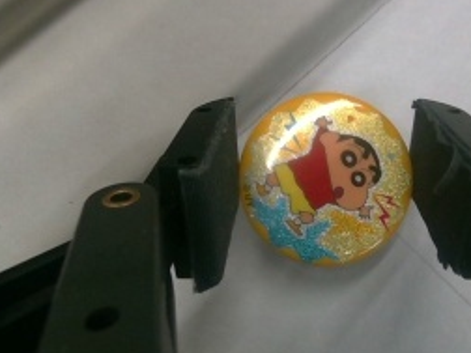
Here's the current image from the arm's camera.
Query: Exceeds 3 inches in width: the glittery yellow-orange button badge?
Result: No
